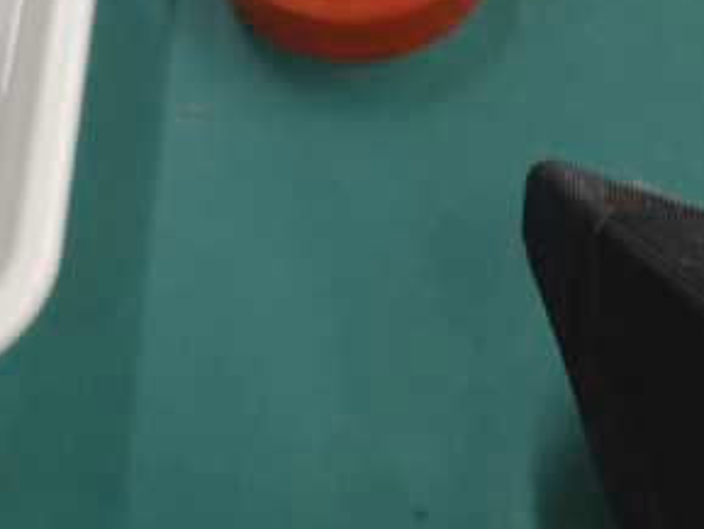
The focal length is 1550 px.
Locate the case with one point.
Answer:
[20,118]

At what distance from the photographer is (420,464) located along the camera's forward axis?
0.34 meters

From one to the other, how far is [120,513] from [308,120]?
4.25 inches

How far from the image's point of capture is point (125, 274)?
0.36m

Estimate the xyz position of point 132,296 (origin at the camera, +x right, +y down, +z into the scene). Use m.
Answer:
(-0.051, 0.008, 0.363)

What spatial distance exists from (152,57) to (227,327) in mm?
79

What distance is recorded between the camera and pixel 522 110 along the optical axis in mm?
387

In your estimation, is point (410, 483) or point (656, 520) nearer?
point (656, 520)

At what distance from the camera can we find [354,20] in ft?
1.24

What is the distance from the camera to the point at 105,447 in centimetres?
34.6

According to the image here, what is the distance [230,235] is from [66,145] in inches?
2.15

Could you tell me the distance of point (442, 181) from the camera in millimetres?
377

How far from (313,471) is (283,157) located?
0.264 ft

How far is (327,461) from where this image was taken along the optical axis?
345mm

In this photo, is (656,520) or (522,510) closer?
(656,520)

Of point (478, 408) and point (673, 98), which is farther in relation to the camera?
point (673, 98)

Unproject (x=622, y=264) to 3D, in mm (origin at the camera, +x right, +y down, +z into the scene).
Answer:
(23, 0, 137)

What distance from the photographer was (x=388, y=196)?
375 mm
